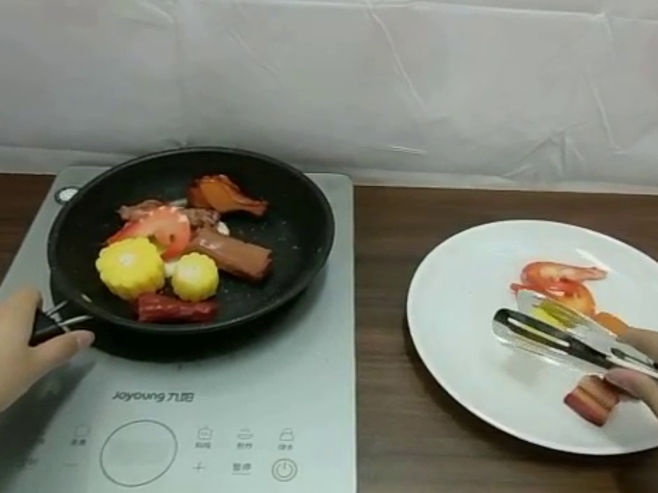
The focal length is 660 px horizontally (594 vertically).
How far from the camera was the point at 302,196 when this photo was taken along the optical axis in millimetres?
533

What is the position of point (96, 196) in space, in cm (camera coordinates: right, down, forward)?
(-18.6, -4.5, 52.7)

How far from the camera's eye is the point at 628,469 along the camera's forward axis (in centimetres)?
46.7

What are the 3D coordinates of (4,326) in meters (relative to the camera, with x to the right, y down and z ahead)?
(-0.184, 0.050, 0.376)

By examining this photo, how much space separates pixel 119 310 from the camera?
1.557 feet

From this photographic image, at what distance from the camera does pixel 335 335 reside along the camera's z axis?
482 millimetres

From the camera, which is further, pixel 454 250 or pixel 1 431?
pixel 454 250

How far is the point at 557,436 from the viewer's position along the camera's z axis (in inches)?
18.29

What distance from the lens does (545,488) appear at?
454 mm

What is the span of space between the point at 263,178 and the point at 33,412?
264 millimetres

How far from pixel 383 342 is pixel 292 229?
0.13 m

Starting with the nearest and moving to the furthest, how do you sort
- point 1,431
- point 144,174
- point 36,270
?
point 1,431
point 36,270
point 144,174

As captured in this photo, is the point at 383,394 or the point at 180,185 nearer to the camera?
the point at 383,394

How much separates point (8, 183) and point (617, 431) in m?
0.62

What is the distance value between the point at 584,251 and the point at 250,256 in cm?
29.5

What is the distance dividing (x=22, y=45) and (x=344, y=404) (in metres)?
0.41

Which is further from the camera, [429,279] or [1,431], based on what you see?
[429,279]

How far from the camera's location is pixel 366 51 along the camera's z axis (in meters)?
0.55

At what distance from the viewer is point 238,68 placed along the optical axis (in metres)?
0.56

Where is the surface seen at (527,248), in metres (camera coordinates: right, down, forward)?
(0.179, 0.001, 0.586)

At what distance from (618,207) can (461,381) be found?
0.33 metres

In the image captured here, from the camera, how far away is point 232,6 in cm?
51.6

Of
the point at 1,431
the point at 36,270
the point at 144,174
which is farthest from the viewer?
the point at 144,174
